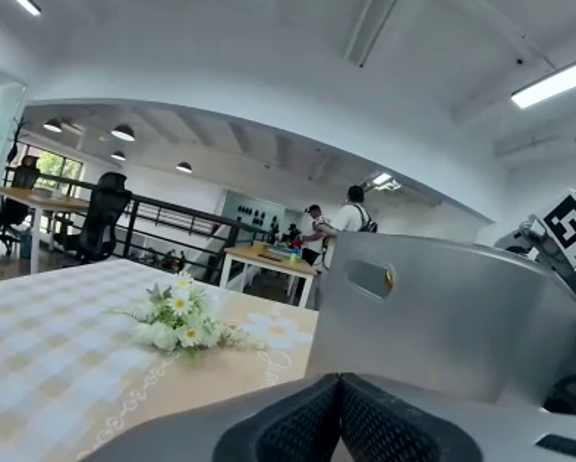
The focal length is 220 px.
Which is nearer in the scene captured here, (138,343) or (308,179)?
(138,343)

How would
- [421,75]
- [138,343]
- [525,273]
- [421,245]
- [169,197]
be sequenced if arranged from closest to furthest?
[525,273] < [421,245] < [138,343] < [421,75] < [169,197]

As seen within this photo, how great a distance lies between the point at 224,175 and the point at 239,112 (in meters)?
2.86

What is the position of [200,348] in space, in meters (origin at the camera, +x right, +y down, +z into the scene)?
(-0.174, 0.212, 0.380)

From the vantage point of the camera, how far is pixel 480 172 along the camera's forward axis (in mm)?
2773

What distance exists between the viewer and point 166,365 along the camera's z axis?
0.984 feet

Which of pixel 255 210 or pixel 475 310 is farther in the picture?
pixel 255 210

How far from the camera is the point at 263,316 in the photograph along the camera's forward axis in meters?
0.64

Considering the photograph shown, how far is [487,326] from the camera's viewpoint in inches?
3.15

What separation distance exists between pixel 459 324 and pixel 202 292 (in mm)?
408

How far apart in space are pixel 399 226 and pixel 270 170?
3.74 m

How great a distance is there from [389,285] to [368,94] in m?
3.50

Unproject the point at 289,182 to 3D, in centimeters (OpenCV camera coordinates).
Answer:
(2.1, -121.1, 562.3)

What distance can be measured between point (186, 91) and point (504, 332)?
3.73m

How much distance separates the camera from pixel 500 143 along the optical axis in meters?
2.58

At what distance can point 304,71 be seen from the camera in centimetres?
283.7

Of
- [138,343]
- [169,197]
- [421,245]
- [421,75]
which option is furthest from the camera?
[169,197]

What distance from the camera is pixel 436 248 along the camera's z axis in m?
0.12

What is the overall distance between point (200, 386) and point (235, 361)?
3.87 inches

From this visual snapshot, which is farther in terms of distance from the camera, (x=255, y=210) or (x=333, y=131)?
(x=255, y=210)

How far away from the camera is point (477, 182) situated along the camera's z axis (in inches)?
109.04

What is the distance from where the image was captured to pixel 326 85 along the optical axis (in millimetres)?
2851

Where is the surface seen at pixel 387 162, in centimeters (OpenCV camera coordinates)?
(133.1, -99.4, 284.1)
